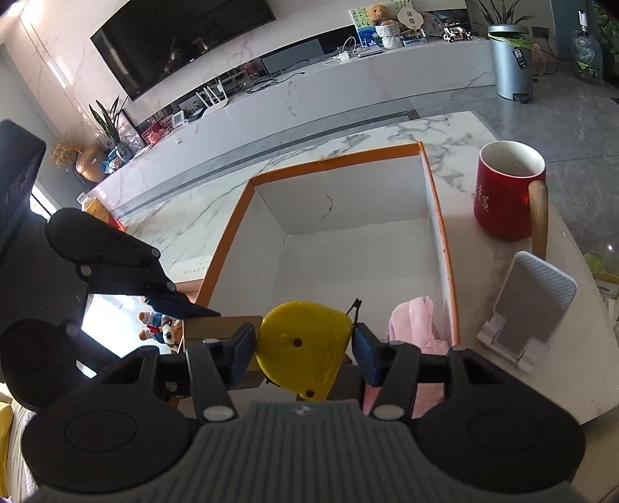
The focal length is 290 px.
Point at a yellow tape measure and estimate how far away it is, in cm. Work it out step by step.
Location: (306, 344)
Endpoints: (258, 333), (342, 362)
Size in pixels = √((342 - 258)² + (362 - 333)²) = 89 px
Actual size ≈ 3.9 cm
Depth = focal length · actual size / size in pixels = 290 · 3.9 / 89 = 12.7 cm
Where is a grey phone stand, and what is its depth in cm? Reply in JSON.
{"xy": [530, 302], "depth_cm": 19.3}
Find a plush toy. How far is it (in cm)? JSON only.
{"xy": [159, 327], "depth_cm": 37.9}
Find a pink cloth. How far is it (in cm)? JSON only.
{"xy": [414, 321], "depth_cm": 20.7}
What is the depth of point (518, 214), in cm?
25.8
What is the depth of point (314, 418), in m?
0.054
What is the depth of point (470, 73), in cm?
132.2
